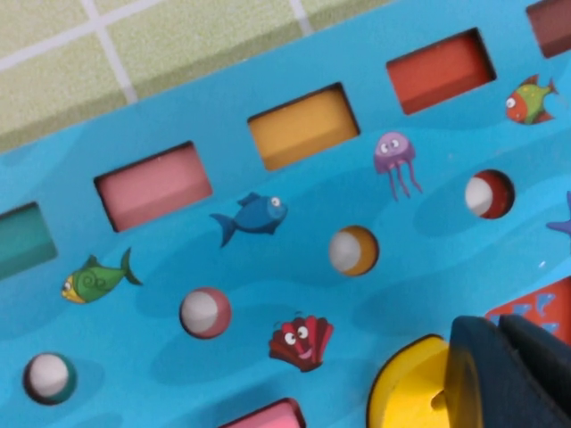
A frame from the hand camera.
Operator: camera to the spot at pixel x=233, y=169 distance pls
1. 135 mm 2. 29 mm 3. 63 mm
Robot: 1
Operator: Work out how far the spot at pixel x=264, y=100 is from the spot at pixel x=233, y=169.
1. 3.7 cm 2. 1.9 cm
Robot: 2
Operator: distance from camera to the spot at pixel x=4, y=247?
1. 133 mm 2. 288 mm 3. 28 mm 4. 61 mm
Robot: 1
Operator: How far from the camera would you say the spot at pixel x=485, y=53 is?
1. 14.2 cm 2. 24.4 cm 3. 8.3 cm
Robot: 1
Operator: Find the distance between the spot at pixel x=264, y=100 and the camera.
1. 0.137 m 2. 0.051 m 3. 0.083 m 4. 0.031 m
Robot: 1
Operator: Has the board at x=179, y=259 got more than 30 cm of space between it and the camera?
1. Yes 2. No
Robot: 2
